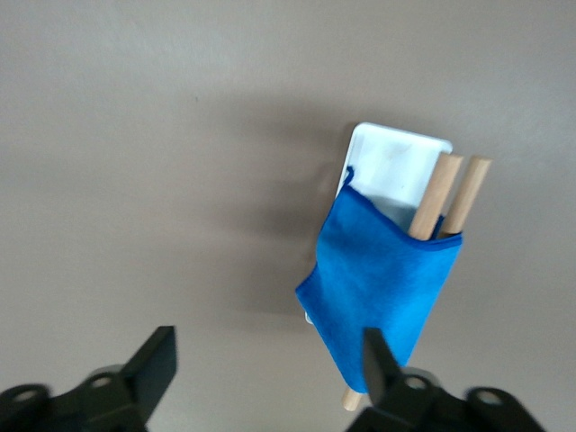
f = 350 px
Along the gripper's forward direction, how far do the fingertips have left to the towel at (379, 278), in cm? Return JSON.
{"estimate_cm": 12.2}
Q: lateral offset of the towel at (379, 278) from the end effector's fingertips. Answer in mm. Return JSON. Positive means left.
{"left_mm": -83}
